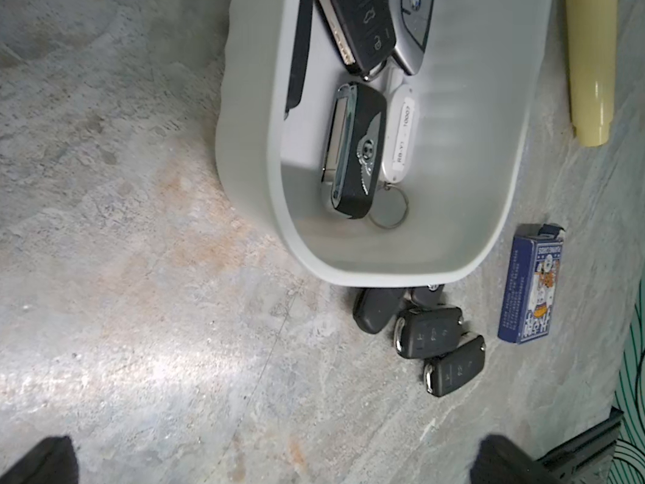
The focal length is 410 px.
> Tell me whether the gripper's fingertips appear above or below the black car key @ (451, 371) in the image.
Below
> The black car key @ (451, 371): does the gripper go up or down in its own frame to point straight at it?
Down
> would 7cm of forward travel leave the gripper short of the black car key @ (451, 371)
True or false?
True
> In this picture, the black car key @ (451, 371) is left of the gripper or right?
Right
